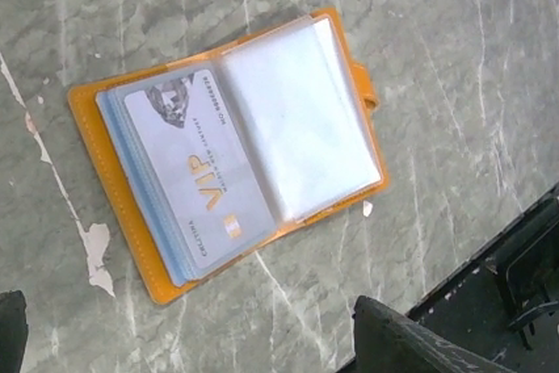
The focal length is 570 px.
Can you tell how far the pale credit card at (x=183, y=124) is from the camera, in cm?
Approximately 26.7 cm.

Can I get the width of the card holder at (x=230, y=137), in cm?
Approximately 10.0 cm.

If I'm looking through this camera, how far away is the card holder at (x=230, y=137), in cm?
Approximately 28.3 cm.

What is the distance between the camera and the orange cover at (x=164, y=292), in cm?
Approximately 26.0 cm.

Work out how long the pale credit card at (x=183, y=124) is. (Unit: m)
Approximately 0.089 m.

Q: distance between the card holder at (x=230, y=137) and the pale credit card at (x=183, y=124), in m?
Approximately 0.028 m.

